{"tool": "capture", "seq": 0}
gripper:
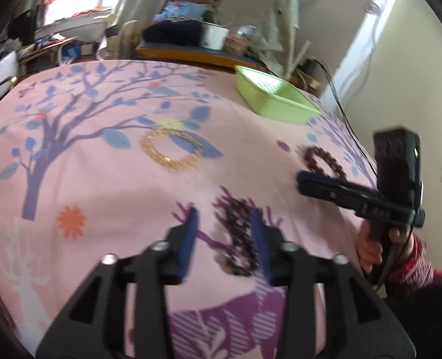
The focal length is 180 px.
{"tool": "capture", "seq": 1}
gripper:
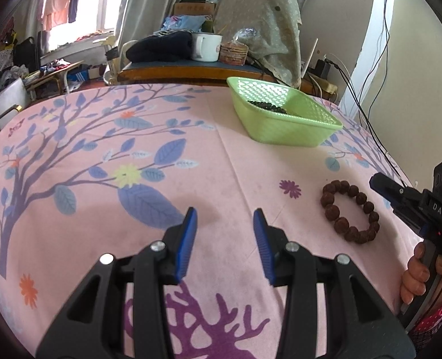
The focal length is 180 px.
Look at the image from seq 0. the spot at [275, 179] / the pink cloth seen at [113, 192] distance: 7 inches
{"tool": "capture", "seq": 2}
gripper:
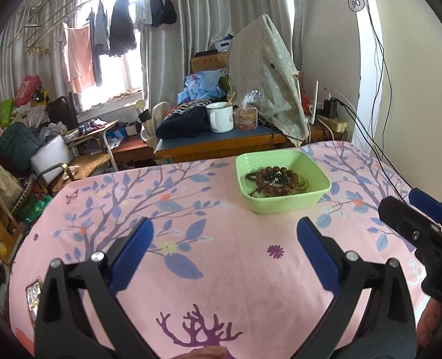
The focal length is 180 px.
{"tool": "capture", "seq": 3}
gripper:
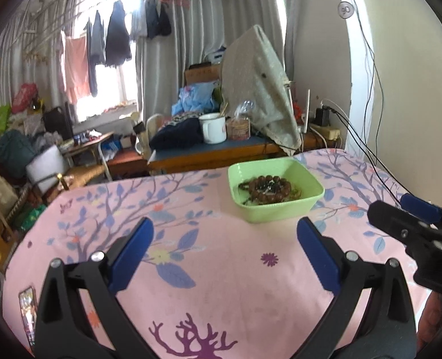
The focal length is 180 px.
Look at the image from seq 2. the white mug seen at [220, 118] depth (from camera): 21 inches
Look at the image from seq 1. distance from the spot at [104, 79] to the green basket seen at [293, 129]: 62 inches
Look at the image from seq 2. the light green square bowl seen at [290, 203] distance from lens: 11 inches
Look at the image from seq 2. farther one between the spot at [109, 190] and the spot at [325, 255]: the spot at [109, 190]
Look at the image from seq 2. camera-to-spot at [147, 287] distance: 8 inches
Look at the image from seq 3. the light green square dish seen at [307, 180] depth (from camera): 13 inches
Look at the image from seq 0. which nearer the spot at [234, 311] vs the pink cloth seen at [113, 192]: the spot at [234, 311]
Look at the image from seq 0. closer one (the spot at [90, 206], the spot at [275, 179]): the spot at [90, 206]
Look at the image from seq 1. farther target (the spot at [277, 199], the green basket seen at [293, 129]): the green basket seen at [293, 129]
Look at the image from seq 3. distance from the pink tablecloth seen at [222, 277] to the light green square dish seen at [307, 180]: 10 inches
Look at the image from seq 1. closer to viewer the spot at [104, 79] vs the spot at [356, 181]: the spot at [356, 181]
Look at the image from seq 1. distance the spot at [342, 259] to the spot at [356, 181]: 8 inches
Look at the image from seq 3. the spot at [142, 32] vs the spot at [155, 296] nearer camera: the spot at [155, 296]
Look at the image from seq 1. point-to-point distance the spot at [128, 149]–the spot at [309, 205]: 8 inches
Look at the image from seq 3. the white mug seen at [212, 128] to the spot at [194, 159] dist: 4 inches
